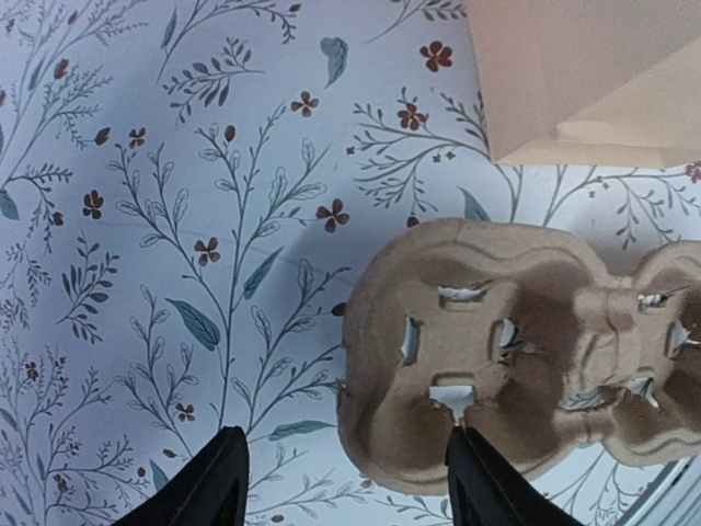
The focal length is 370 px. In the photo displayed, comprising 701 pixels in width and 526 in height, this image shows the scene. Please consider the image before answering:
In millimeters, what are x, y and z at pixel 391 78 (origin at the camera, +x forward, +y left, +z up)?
(162, -21, 85)

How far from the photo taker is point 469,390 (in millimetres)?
164

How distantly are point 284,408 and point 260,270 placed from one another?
0.224 ft

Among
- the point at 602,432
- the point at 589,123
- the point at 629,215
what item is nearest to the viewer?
the point at 589,123

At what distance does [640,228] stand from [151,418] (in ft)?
0.94

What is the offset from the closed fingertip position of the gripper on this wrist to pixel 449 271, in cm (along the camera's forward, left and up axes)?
(3.7, -3.6, 4.7)

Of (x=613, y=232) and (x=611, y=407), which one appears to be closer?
(x=611, y=407)

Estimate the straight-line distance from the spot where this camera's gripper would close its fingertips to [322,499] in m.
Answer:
0.11

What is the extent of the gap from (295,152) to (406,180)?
0.05m

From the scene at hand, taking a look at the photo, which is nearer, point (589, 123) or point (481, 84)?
point (589, 123)

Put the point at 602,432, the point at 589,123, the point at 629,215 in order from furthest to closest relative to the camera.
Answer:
the point at 629,215 > the point at 602,432 > the point at 589,123

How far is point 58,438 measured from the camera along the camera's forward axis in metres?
0.18

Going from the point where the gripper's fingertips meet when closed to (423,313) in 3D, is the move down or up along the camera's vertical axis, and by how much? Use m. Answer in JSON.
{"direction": "up", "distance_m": 0.027}

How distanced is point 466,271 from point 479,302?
4.2 cm

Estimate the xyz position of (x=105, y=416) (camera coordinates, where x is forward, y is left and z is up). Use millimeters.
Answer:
(179, 146, -96)

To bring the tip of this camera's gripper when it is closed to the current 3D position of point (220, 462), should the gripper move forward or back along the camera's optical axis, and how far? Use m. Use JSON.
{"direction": "back", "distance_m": 0.017}

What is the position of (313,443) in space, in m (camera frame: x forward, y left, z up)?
(0.170, 0.017, -0.092)

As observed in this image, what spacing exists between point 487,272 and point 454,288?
0.127 ft

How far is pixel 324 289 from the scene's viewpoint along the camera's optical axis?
0.548 ft

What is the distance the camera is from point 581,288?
0.12 metres

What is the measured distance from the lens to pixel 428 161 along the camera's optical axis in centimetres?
16.2

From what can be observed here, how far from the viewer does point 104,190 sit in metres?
0.17

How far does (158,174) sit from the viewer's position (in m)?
0.17

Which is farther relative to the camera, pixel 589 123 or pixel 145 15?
pixel 145 15

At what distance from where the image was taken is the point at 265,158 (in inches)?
6.57

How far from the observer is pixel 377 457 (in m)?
0.13
